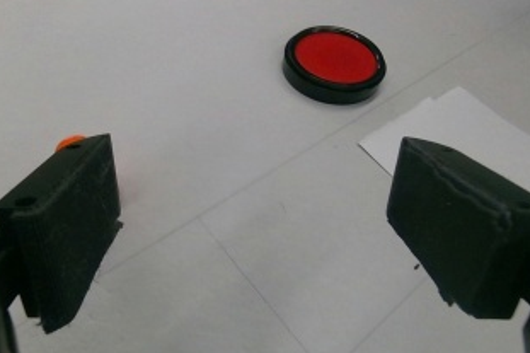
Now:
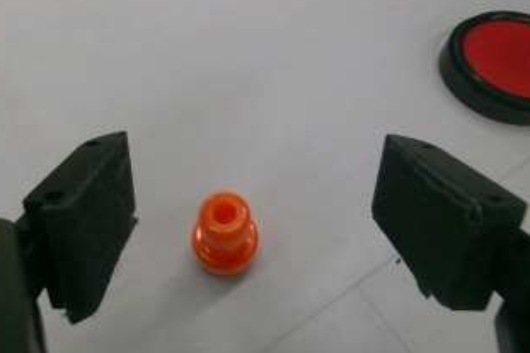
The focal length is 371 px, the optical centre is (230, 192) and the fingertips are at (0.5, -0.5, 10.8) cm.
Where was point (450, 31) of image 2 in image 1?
[286, 41]
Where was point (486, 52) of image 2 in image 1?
[312, 54]
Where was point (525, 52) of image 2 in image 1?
[338, 52]
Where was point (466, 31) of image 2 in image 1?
[297, 41]
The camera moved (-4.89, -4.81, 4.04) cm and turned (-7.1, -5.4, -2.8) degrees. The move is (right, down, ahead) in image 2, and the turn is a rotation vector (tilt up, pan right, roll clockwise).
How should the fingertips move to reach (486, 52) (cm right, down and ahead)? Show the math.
Same point in image 1: (312, 54)
Lens distortion: small
Without the rotation = (312, 54) rotated by (7.1, 5.4, 2.8) degrees = (364, 0)
Shift in x = 364 − 486 = -122 px
Pixels from centre = 364 − 230 = 134 px
Depth = (focal length × move right − pixels from centre × move ahead) / shift = (371 × (-4.89) − 134 × 4.04) / (-122) = (-1814.19 − 541.36) / (-122) = -2355.55 / (-122) = 19.3 cm
Right of the camera ≈ 13.5 cm
Down from the camera ≈ -7.4 cm
Offset = (right, down, depth) − fingertips = (13.5, -7.4, 19.3) − (0.5, -0.5, 10.8) = (13.0, -6.9, 8.5) cm
Between the fingers? no
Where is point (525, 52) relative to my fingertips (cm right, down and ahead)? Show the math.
Same point in image 1: (338, 52)
Lens distortion: small
Without the rotation = (338, 52) rotated by (7.1, 5.4, 2.8) degrees = (393, -3)
Shift in x = 393 − 525 = -132 px
Pixels from centre = 393 − 230 = 163 px
Depth = (focal length × move right − pixels from centre × move ahead) / shift = (371 × (-4.89) − 163 × 4.04) / (-132) = (-1814.19 − 658.52) / (-132) = -2472.71 / (-132) = 18.7 cm
Right of the camera ≈ 15.1 cm
Down from the camera ≈ -7.2 cm
Offset = (right, down, depth) − fingertips = (15.1, -7.2, 18.7) − (0.5, -0.5, 10.8) = (14.6, -6.7, 7.9) cm
Between the fingers? no
